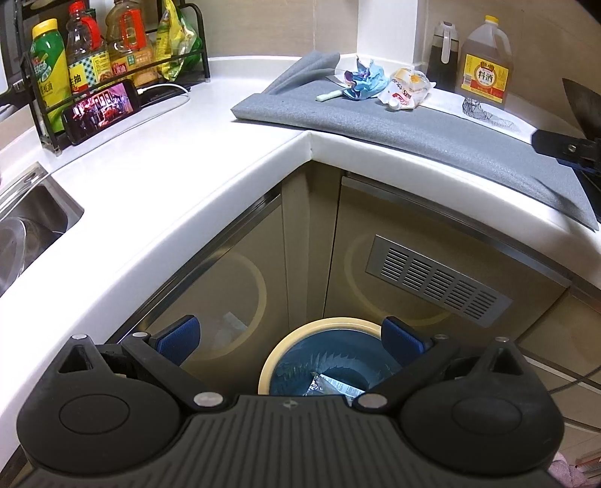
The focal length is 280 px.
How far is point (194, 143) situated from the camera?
1.004 ft

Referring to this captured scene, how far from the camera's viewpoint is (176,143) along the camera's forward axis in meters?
0.31

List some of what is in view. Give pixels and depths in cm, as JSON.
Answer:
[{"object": "trash bin", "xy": [278, 357], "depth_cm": 44.8}]

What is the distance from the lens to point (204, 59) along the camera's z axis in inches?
20.93

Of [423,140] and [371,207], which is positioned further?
[371,207]

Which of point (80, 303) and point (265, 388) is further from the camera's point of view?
point (265, 388)

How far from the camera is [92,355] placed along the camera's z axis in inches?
2.74

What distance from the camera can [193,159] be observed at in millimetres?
276

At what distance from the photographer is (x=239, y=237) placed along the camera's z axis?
291 mm

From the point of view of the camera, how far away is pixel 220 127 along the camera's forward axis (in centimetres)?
33.6

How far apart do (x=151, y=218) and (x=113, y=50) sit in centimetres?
48.3

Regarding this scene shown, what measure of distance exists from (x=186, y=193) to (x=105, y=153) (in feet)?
0.71

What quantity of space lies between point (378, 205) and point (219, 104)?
0.31m

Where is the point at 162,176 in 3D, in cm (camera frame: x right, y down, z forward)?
(-13.2, -7.4, 25.6)

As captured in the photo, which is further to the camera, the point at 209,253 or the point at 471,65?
the point at 471,65

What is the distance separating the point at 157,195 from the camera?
232mm

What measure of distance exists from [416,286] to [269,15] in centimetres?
57.9

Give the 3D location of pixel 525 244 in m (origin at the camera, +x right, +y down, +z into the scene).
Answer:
(0.254, -0.006, 0.228)
